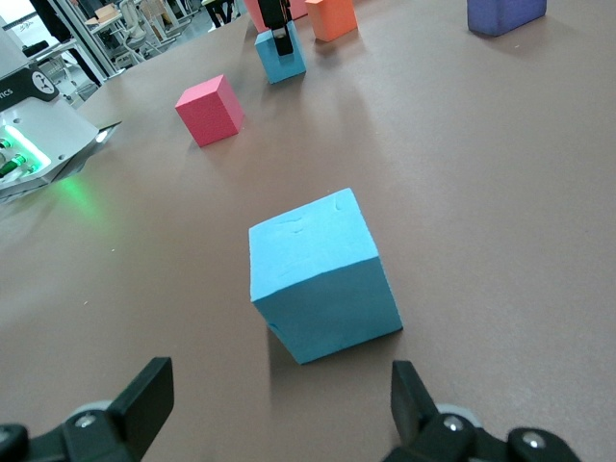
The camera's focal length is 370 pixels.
What lateral correction lines the TCP up with the block at pixel (325, 291)?
Answer: From here, 1.8 cm to the right.
How far in front of the tool tip does the block at pixel (325, 291) sit along the tool axis, ignoring sideways offset?
Answer: Close to 1.5 cm.
Would you say the end effector should go up or down, in its camera view, to point directly at the block at pixel (325, 291)?
Answer: Up in the wrist-cam view.
